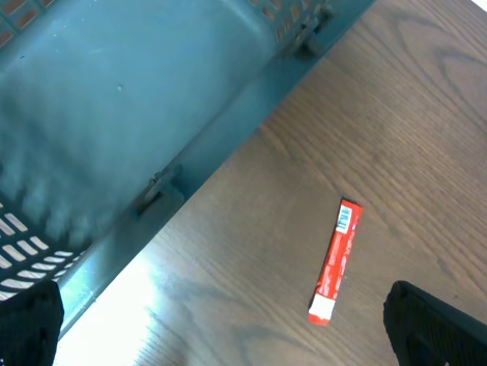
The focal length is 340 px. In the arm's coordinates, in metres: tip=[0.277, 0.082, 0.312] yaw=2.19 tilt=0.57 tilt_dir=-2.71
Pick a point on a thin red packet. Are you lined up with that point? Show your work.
Thin red packet: at (321, 307)
Where the gripper would land: (189, 234)
Error right in the picture ≈ 0.166 m
Error up in the picture ≈ -0.090 m
Picture right, in the arm's axes = (cos(yaw), sin(yaw)) = (cos(2.19), sin(2.19)) = (-0.580, 0.814)
Picture up, in the arm's axes = (-sin(yaw), cos(yaw)) = (-0.814, -0.580)
Move = error right * picture right + error up * picture up = 0.166 * (-0.580, 0.814) + (-0.090) * (-0.814, -0.580) = (-0.023, 0.187) m
Goal = tip + move = (0.277, 0.082) + (-0.023, 0.187) = (0.254, 0.269) m
Distance to move = sqrt((-0.023)^2 + 0.187^2) = 0.188 m
Lined up (within 0.02 m)? 0.188 >= 0.02, so no
